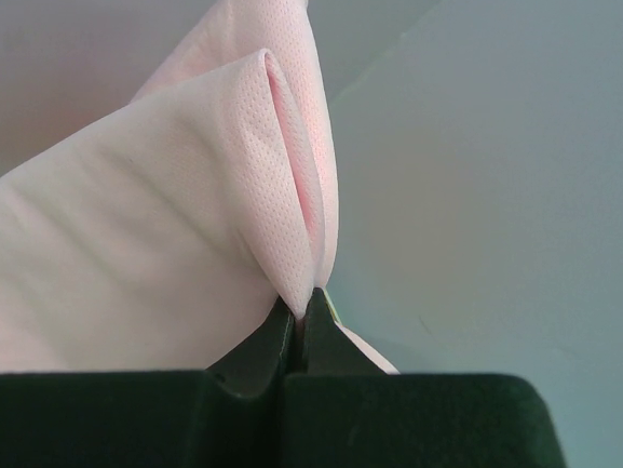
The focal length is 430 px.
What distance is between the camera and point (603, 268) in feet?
1.04

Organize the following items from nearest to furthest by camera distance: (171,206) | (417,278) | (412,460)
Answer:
(412,460) → (171,206) → (417,278)

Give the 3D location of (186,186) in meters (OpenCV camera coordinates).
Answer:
(-0.043, -0.016, 0.146)

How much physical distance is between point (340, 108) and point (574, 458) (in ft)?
1.32

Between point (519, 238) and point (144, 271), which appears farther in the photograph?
point (519, 238)

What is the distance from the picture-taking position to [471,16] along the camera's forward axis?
0.34 meters

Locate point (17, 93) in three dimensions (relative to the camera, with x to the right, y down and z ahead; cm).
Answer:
(-17.2, -8.2, 25.1)

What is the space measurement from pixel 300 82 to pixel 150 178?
0.07m

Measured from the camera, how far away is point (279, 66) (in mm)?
128

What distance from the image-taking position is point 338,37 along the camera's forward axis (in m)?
0.34

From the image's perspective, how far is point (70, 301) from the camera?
180 mm

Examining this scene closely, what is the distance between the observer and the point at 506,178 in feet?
1.15

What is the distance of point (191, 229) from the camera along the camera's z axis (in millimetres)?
152

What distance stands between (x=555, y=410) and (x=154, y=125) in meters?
0.40

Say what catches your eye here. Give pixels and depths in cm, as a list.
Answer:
- light pink t-shirt (156, 206): 15.7 cm

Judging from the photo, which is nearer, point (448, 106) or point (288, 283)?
point (288, 283)

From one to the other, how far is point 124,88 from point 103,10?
6.5 centimetres

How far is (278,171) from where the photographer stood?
0.12 metres
